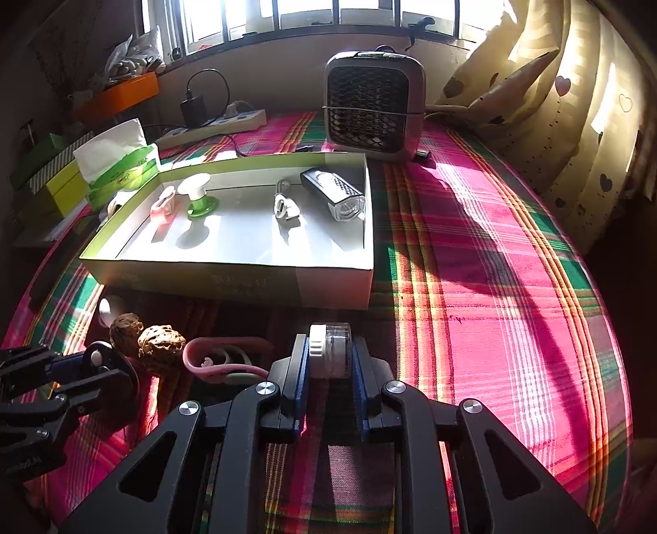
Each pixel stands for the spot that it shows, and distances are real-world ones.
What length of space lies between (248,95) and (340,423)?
67.8cm

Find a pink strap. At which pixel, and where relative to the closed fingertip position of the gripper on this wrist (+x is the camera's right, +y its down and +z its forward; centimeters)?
(222, 357), offset (-5.5, 0.7, -1.0)

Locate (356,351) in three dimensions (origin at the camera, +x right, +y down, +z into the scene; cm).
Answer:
(1.3, 3.2, 10.2)

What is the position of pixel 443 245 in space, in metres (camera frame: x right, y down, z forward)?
(0.091, -0.023, 0.180)

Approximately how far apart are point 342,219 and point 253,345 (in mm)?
119

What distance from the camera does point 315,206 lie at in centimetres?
21.4

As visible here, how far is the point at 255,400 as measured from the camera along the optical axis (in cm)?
7.3

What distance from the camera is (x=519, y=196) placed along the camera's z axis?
0.233m

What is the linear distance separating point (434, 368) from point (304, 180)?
0.599 feet

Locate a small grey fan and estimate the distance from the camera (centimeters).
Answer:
[374,111], 22.3 centimeters

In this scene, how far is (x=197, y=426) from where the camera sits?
0.059 meters

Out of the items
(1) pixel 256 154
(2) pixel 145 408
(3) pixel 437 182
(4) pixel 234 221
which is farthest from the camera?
(1) pixel 256 154

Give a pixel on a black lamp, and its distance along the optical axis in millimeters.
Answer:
(335, 191), 189 millimeters

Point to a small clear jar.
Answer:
(334, 349)

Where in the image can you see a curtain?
(575, 103)

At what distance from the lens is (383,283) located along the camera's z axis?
6.28 inches

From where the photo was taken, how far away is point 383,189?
0.233 meters

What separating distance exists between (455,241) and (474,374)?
108 millimetres

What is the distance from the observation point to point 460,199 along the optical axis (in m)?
0.222

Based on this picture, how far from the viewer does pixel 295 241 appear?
0.610 ft

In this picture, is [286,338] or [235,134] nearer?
[286,338]

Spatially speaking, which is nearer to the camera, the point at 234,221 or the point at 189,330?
the point at 189,330
